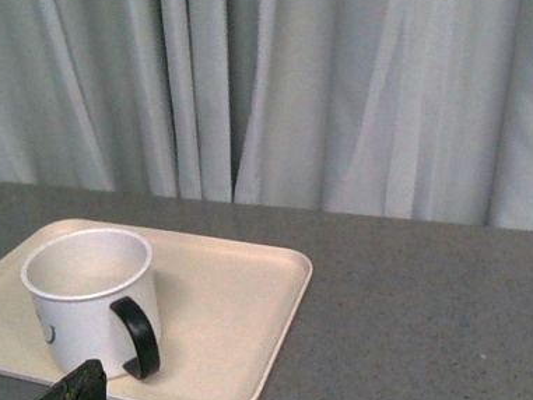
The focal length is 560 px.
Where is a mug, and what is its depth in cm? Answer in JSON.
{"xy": [87, 279], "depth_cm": 46.6}
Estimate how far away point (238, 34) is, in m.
0.56
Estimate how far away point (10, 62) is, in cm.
66.1
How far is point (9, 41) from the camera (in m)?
0.65
